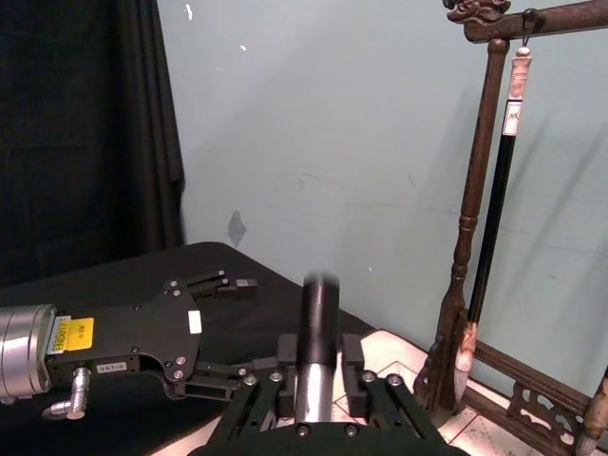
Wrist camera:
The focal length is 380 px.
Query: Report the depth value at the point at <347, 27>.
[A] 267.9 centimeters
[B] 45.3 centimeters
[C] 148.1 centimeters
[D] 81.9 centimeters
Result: [B] 45.3 centimeters
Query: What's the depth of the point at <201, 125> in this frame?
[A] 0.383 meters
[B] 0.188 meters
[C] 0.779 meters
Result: [C] 0.779 meters
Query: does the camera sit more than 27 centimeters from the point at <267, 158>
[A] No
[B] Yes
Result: [B] Yes
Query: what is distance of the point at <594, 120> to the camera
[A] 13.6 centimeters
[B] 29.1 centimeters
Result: [B] 29.1 centimeters
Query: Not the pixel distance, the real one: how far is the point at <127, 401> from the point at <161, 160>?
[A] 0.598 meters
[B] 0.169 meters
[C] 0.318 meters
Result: [A] 0.598 meters
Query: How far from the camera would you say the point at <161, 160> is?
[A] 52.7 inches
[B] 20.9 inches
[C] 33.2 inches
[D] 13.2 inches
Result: [C] 33.2 inches
